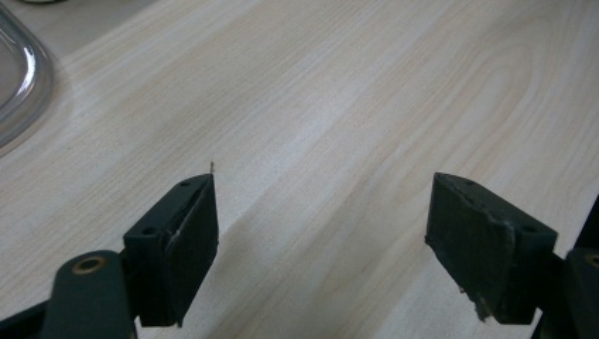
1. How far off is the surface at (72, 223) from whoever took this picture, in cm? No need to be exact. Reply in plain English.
The camera sees the surface at (72, 223) at a depth of 12 cm.
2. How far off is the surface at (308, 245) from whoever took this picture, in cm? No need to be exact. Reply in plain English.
The camera sees the surface at (308, 245) at a depth of 12 cm.
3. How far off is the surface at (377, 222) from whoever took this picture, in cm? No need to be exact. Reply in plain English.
The camera sees the surface at (377, 222) at a depth of 13 cm.
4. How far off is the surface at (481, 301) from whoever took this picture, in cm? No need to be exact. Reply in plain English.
The camera sees the surface at (481, 301) at a depth of 7 cm.
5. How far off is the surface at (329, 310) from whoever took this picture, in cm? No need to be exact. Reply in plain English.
The camera sees the surface at (329, 310) at a depth of 11 cm.
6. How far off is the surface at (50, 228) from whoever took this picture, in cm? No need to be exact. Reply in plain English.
The camera sees the surface at (50, 228) at a depth of 12 cm.
